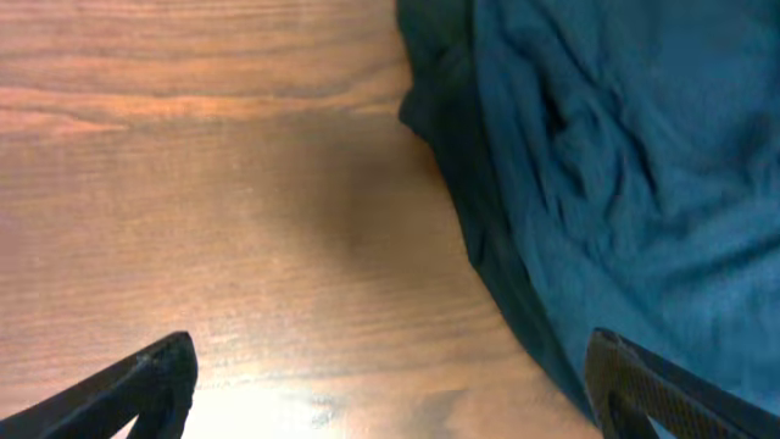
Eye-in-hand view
the blue fabric at pixel <634, 159> left or right of hand	Right.
depth of the blue fabric at pixel <634, 159>	24.5 cm.
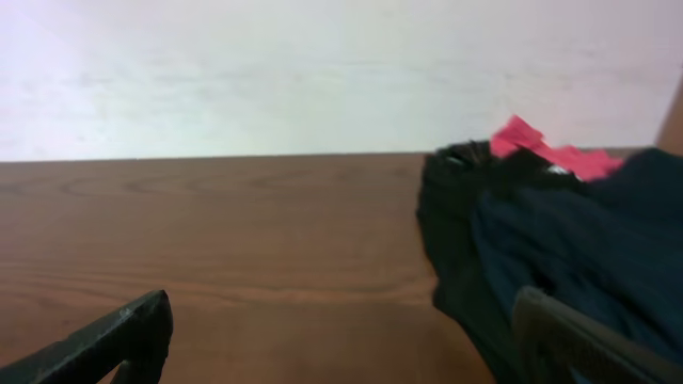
the clothes at pixel <598, 235> left or right of hand	Right.
depth of the clothes at pixel <598, 235>	35.0 cm.
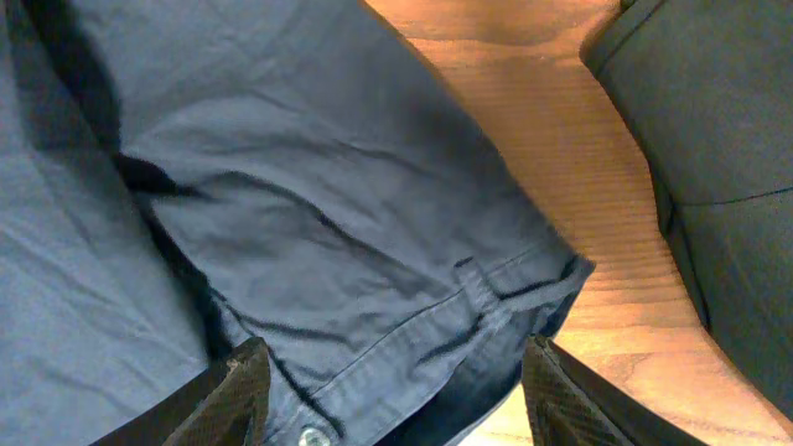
the waistband at pixel <471, 309> left or right of hand	Right.
depth of the waistband at pixel <471, 309>	22.8 cm.
